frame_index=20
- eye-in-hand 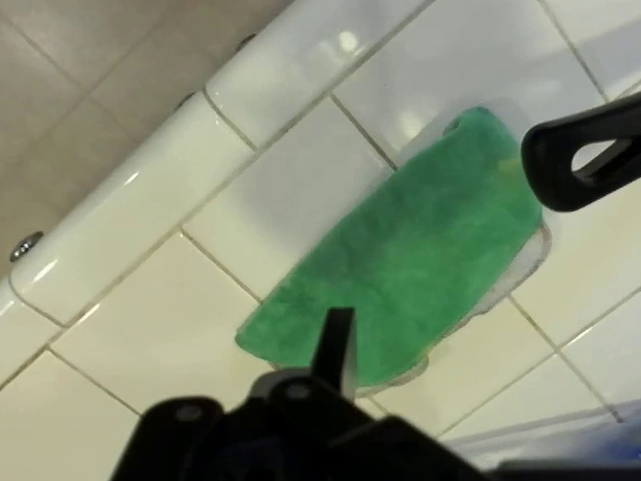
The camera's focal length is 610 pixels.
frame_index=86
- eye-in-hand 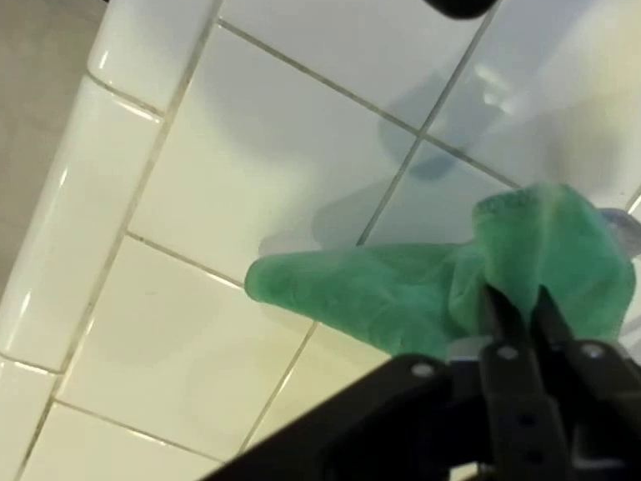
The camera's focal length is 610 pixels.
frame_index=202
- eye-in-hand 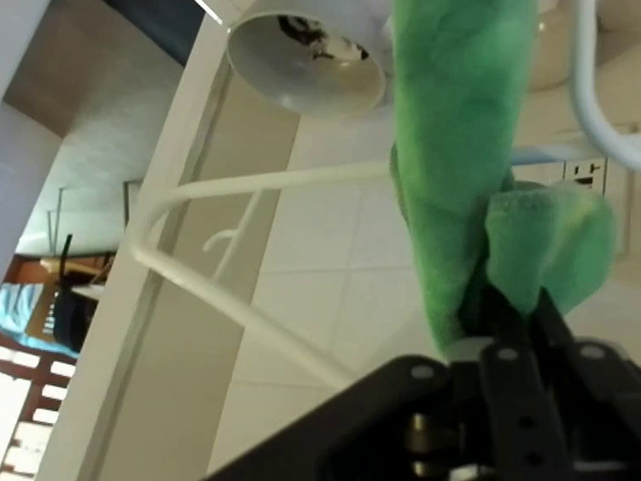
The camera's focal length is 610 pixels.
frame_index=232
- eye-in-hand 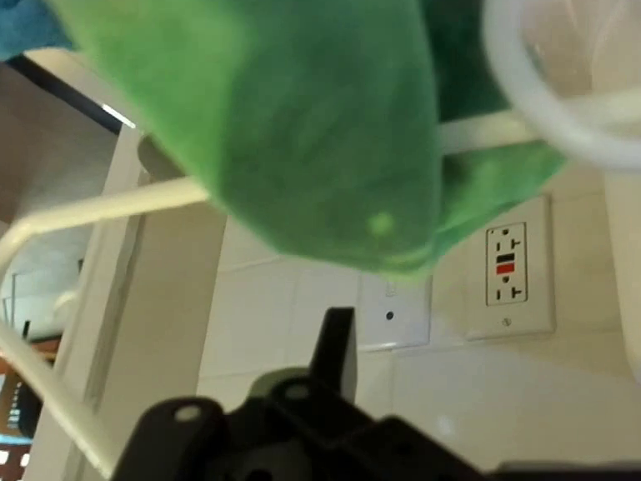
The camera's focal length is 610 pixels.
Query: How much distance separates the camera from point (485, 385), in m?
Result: 0.460 m, roughly.
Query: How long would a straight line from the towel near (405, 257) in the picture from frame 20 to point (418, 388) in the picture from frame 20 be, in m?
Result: It's about 0.106 m.
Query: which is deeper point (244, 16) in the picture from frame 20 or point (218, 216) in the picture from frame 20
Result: I'd go with point (244, 16) in the picture from frame 20.
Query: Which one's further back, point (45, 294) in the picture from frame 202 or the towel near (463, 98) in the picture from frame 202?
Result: I think point (45, 294) in the picture from frame 202.
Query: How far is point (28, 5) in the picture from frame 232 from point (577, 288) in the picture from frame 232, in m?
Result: Best guess: 0.430 m.
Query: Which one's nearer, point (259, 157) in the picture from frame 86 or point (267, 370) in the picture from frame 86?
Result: That would be point (259, 157) in the picture from frame 86.
